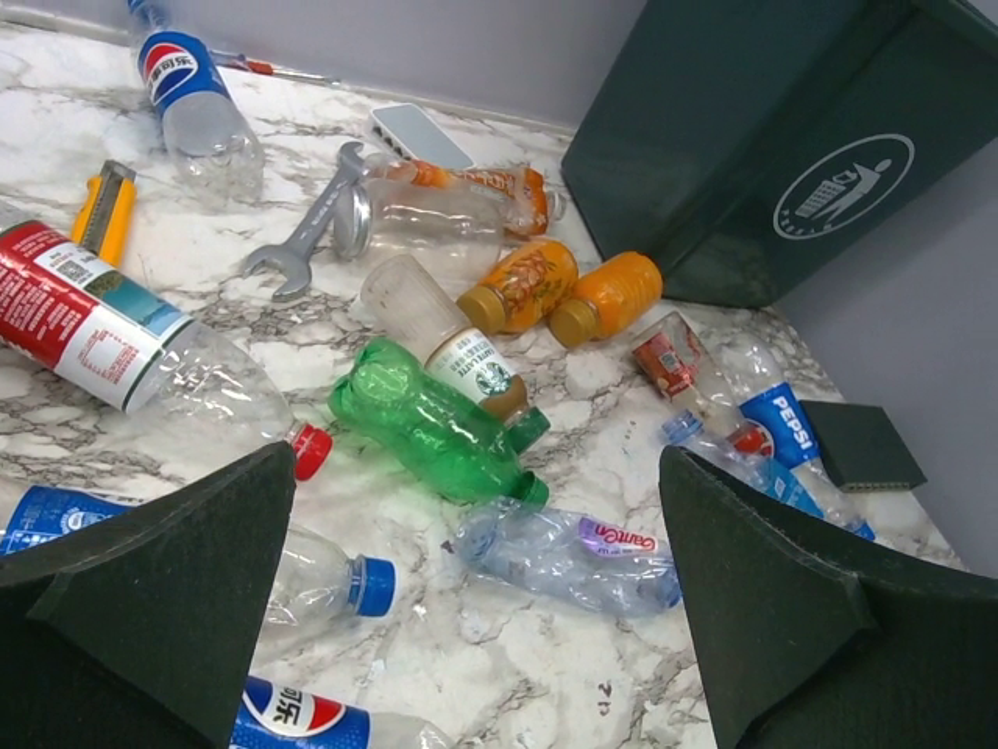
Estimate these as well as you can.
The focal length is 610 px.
Prompt: How wide does the hand have to open to take the green bottle near (x=445, y=437)? Use centimeters.
Response: 5.8 cm

Prompt: Which is at a greater distance from the camera, the blue cap near (x=376, y=593) or the blue-capped bottle near (x=212, y=147)?
Response: the blue-capped bottle

Prompt: Estimate the distance from the camera to the green bottle near (x=445, y=437). Use centimeters.
Response: 38.6 cm

